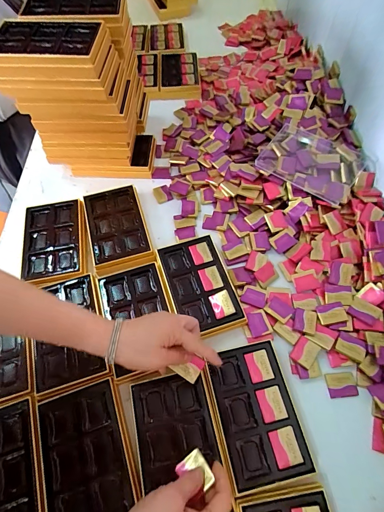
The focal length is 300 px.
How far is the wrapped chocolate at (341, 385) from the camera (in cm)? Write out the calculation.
Endpoints: (326, 384), (356, 384)
Real size ≈ 4.2 cm
Size in the image = 356 - 326 = 30 px
Distance from the camera = focal length × real size / size in the image = 300 × 4.2 / 30 = 42.0 cm
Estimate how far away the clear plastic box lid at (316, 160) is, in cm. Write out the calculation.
Endpoints: (268, 143), (355, 182)
Real size ≈ 17.8 cm
Size in the image = √((355 - 268)² + (182 - 143)²) = 95 px
Distance from the camera = focal length × real size / size in the image = 300 × 17.8 / 95 = 56.2 cm
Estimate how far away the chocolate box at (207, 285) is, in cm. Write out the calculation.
Endpoints: (182, 242), (216, 333)
Real size ≈ 15.6 cm
Size in the image = √((216 - 182)² + (333 - 242)²) = 97 px
Distance from the camera = focal length × real size / size in the image = 300 × 15.6 / 97 = 48.2 cm
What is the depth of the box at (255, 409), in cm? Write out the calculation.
Endpoints: (237, 347), (274, 490)
Real size ≈ 19.4 cm
Size in the image = √((274 - 237)² + (490 - 347)²) = 148 px
Distance from the camera = focal length × real size / size in the image = 300 × 19.4 / 148 = 39.3 cm
